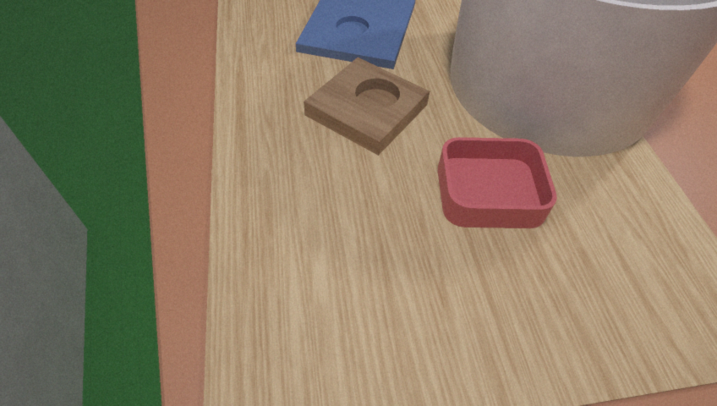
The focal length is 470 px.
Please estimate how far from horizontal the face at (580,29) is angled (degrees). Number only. 89
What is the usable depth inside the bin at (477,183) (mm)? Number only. 18
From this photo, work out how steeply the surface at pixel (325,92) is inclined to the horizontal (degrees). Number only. 0
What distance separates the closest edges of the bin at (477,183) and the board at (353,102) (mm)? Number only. 39
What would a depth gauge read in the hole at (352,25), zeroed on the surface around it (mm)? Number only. 6
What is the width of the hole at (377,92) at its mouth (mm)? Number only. 34
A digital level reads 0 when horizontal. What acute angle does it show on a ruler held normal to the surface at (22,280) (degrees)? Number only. 0
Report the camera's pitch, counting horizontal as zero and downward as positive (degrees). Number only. 53
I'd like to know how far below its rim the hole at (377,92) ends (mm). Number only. 11
